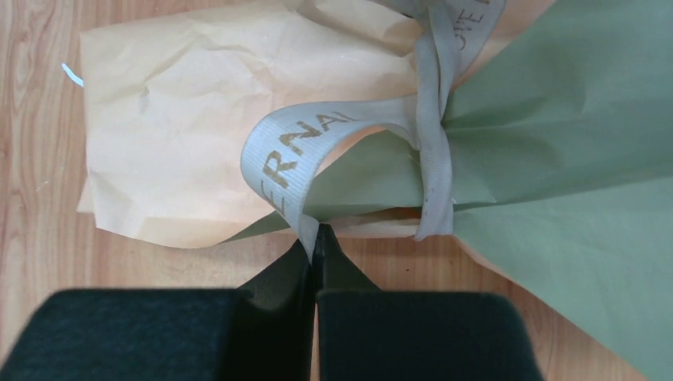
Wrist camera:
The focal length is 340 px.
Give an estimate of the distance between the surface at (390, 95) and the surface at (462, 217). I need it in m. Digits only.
0.060
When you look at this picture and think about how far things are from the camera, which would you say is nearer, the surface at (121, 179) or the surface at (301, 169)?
surface at (301, 169)
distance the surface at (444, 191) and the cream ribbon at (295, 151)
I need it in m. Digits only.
0.063
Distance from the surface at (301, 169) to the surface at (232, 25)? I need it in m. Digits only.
0.091
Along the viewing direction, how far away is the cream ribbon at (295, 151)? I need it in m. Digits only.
0.105
